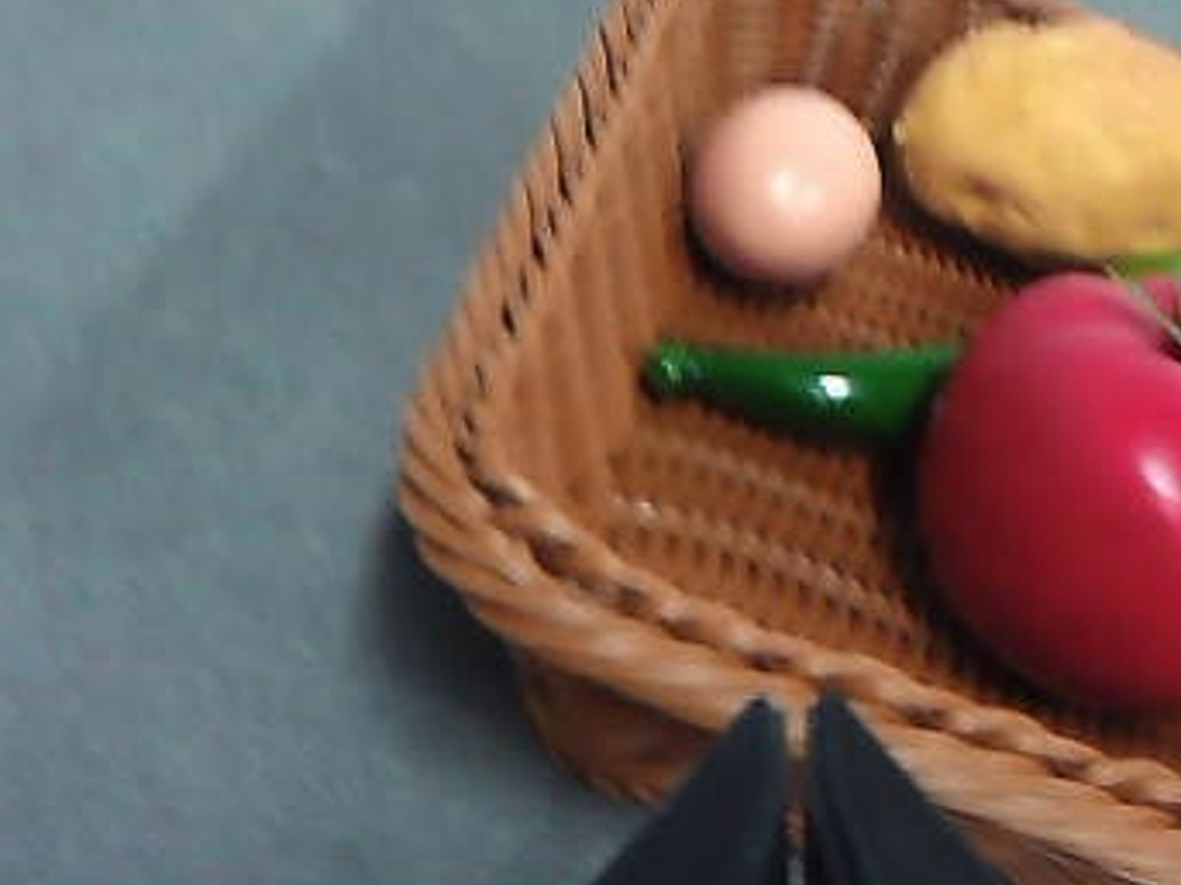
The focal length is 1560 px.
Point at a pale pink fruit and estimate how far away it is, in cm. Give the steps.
Position in the image: (790, 187)
Edge pixels: (786, 87), (786, 287)
Span in pixels = 287 − 87 = 200 px
Actual span ≈ 4.6 cm
Distance = focal length × actual span ÷ span in pixels = 1560 × 4.6 ÷ 200 = 35.9 cm
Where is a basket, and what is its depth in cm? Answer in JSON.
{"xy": [704, 535], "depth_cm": 29.5}
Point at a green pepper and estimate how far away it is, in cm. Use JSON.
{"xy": [803, 383], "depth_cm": 31.5}
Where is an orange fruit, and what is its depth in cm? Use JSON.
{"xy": [1065, 136], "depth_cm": 37.8}
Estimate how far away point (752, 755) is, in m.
0.109
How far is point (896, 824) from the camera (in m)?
0.098
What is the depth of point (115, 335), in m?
0.288
